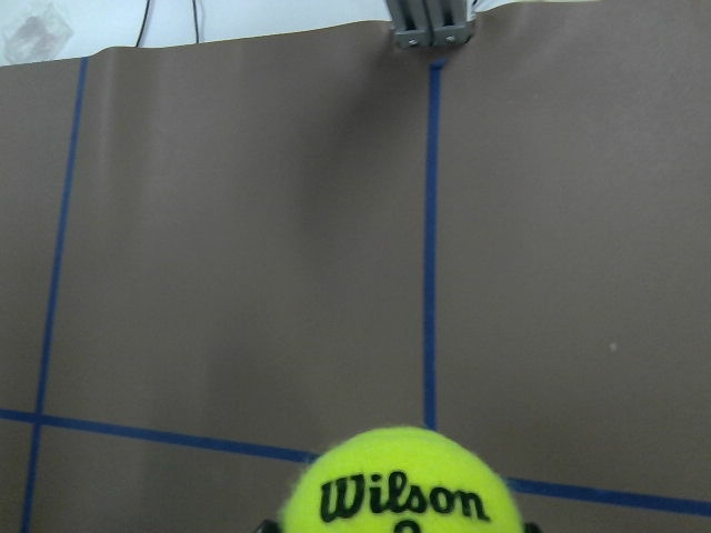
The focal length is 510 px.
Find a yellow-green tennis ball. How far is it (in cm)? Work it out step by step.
Location: (393, 480)
Endpoints: (300, 480), (501, 480)
Size in pixels = 501 − 300 = 201 px
Real size ≈ 5.2 cm
Distance from the camera = focal length × real size ÷ size in pixels = 510 × 5.2 ÷ 201 = 13.2 cm
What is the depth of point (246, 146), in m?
0.504
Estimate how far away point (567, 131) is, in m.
0.419
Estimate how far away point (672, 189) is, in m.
0.390
